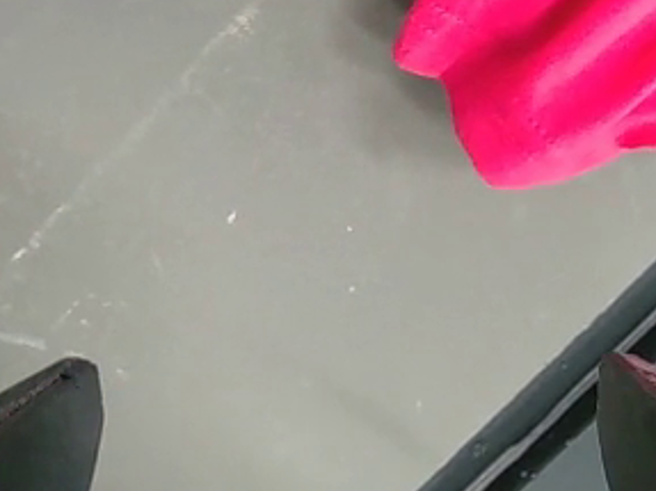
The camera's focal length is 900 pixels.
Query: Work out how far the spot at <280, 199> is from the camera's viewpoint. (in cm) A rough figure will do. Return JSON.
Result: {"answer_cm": 28}
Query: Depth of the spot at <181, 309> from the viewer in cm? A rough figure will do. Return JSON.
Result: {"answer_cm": 29}
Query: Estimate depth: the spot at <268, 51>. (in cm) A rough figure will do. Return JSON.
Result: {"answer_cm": 26}
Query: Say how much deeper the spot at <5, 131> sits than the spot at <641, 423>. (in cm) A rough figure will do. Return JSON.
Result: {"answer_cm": 13}
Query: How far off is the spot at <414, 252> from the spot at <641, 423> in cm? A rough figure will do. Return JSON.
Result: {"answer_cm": 19}
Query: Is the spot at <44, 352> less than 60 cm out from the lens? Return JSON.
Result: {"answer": true}
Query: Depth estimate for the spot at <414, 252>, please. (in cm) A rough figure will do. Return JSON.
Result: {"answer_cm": 31}
